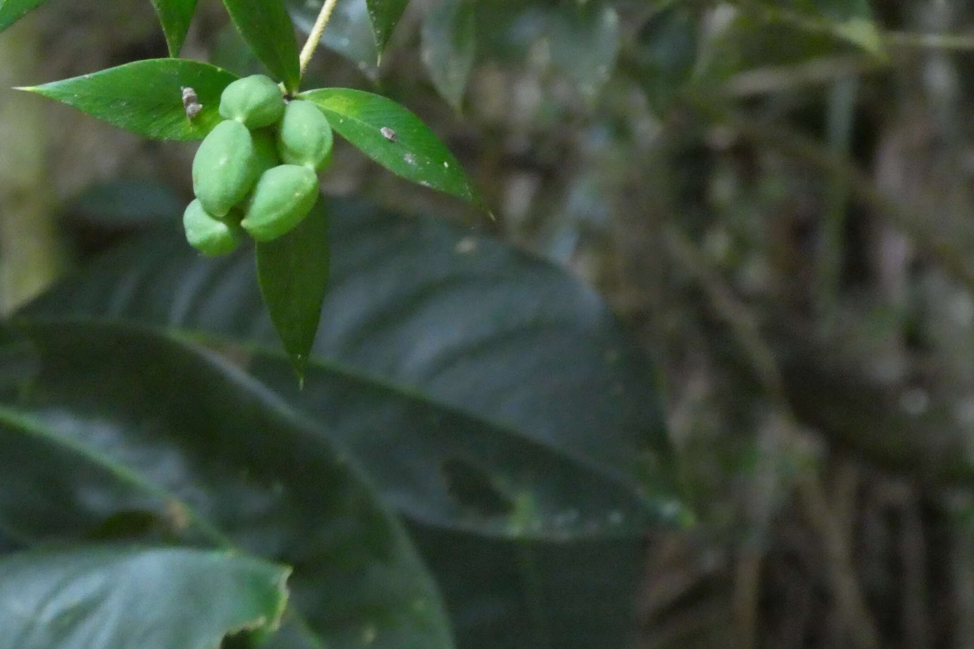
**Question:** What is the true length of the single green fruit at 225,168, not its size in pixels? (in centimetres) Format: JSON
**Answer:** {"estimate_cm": 1.6}

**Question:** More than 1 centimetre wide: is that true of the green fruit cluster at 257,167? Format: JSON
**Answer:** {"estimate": true}

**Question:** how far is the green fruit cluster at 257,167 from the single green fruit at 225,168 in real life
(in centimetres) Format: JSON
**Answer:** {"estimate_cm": 0.8}

